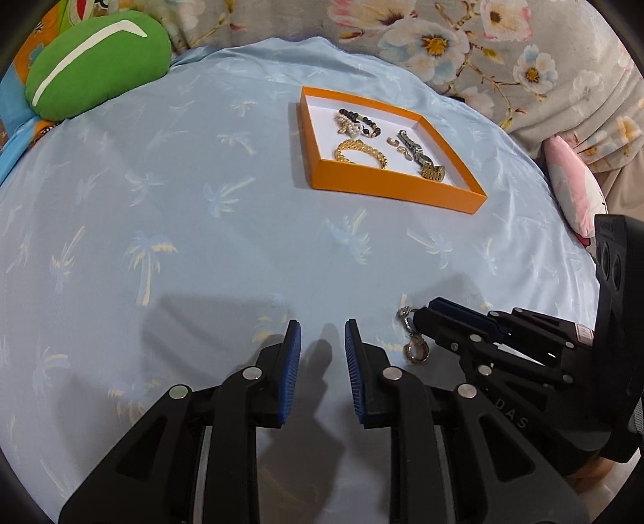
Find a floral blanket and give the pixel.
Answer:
(503, 53)

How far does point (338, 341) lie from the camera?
0.466ft

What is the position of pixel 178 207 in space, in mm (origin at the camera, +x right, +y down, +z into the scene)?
(-111, -42, 165)

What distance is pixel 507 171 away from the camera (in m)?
0.419

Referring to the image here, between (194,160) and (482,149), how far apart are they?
0.516m

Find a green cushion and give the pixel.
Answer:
(97, 65)

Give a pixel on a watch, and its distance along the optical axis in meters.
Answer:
(423, 159), 0.285 meters

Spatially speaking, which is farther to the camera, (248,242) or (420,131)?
(420,131)

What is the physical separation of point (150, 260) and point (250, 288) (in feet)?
0.242

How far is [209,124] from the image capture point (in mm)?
239

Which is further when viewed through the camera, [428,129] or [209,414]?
[428,129]

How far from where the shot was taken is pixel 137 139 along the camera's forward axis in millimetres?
200

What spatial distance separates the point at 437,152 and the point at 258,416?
0.381 metres

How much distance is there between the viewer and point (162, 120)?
0.750 ft

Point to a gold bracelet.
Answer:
[360, 153]

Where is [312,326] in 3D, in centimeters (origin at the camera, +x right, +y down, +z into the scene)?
(-0.6, 3.8, 14.3)

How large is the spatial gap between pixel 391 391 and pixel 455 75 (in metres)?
0.720

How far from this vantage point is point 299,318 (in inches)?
5.68

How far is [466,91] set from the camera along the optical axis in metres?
0.474

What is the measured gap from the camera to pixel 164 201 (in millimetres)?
165

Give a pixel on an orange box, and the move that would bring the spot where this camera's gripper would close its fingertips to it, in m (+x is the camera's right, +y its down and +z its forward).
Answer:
(397, 192), offset (0.071, -0.101, 0.090)

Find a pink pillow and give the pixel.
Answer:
(576, 194)

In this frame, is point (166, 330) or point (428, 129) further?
point (428, 129)
